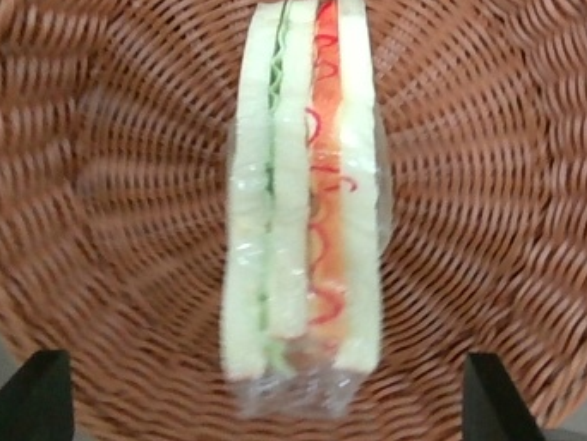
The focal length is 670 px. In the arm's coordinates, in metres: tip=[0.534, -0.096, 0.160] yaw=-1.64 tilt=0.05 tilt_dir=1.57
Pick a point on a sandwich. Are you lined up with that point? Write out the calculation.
Sandwich: at (304, 186)
Spot straight below the gripper: (289, 297)
Offset right in the picture ~ 0.003 m
Offset up in the picture ~ 0.029 m
Picture right, in the arm's axes = (cos(yaw), sin(yaw)) = (cos(-1.64), sin(-1.64)) = (-0.069, -0.998)
Picture up, in the arm's axes = (-sin(yaw), cos(yaw)) = (0.998, -0.069)
Move = offset right * picture right + offset up * picture up = 0.003 * (-0.069, -0.998) + 0.029 * (0.998, -0.069) = (0.029, -0.005) m
Target = tip + move = (0.534, -0.096) + (0.029, -0.005) = (0.563, -0.101) m
Distance to move = sqrt(0.029**2 + (-0.005)**2) = 0.029 m
Lined up (within 0.02 m)? 0.029 >= 0.02, so no
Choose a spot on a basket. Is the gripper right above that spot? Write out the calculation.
Basket: at (96, 72)
Spot straight below the gripper: (289, 297)
Offset right in the picture ~ -0.098 m
Offset up in the picture ~ 0.063 m
Picture right, in the arm's axes = (cos(yaw), sin(yaw)) = (cos(-1.64), sin(-1.64)) = (-0.069, -0.998)
Picture up, in the arm's axes = (-sin(yaw), cos(yaw)) = (0.998, -0.069)
Move = offset right * picture right + offset up * picture up = -0.098 * (-0.069, -0.998) + 0.063 * (0.998, -0.069) = (0.070, 0.093) m
Target = tip + move = (0.534, -0.096) + (0.070, 0.093) = (0.604, -0.003) m
Distance to move = sqrt(0.070**2 + 0.093**2) = 0.116 m
Lined up (within 0.02 m)? 0.116 >= 0.02, so no
